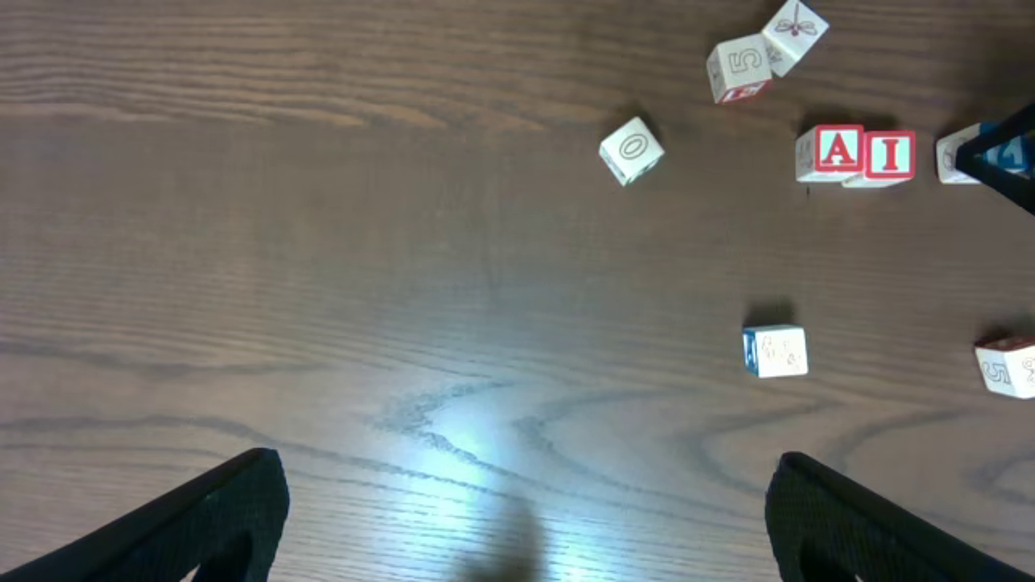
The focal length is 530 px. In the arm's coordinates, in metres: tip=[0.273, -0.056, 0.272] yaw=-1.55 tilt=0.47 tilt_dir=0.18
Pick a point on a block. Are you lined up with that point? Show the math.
Block: at (631, 147)
Going straight down, the gripper lands at: (551, 341)
Gap right in the image ≈ 0.052 m
Gap up in the image ≈ 0.130 m
Image right, in the arm's axes = (cos(yaw), sin(yaw)) = (cos(-1.55), sin(-1.55)) = (0.021, -1.000)
Image up, in the arm's axes = (-sin(yaw), cos(yaw)) = (1.000, 0.021)
Move = gap right × image right + gap up × image up = 0.052 × (0.021, -1.000) + 0.130 × (1.000, 0.021) = (0.131, -0.049) m
Goal = tip + move = (0.273, -0.056) + (0.131, -0.049) = (0.404, -0.105) m
Distance to move = √(0.131² + (-0.049)²) = 0.140 m
Lined up (within 0.02 m)? 0.140 ≥ 0.02, so no
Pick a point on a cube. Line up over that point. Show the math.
Cube: at (738, 62)
Going straight down, the gripper lands at: (551, 341)
Gap right in the image ≈ 0.118 m
Gap up in the image ≈ 0.184 m
Image right, in the arm's axes = (cos(yaw), sin(yaw)) = (cos(-1.55), sin(-1.55)) = (0.021, -1.000)
Image up, in the arm's axes = (-sin(yaw), cos(yaw)) = (1.000, 0.021)
Move = gap right × image right + gap up × image up = 0.118 × (0.021, -1.000) + 0.184 × (1.000, 0.021) = (0.186, -0.114) m
Goal = tip + move = (0.273, -0.056) + (0.186, -0.114) = (0.459, -0.170) m
Distance to move = √(0.186² + (-0.114)²) = 0.218 m
Lined up before moving (within 0.02 m)? 0.218 ≥ 0.02, so no
